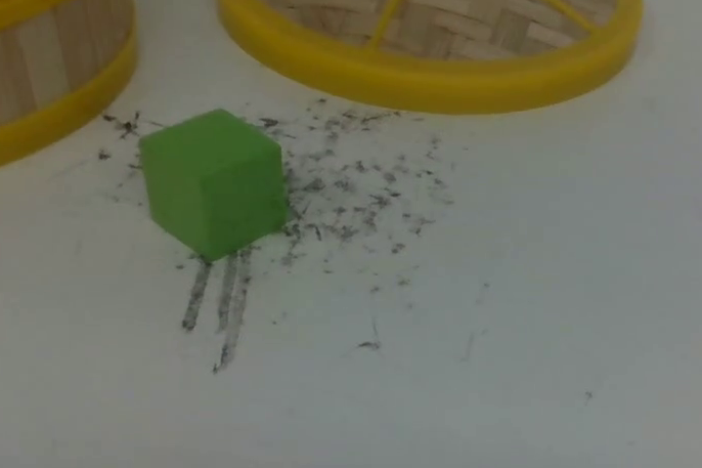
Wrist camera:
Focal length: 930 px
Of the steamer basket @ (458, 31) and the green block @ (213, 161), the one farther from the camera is the steamer basket.
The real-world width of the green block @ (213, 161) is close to 5.1 cm.
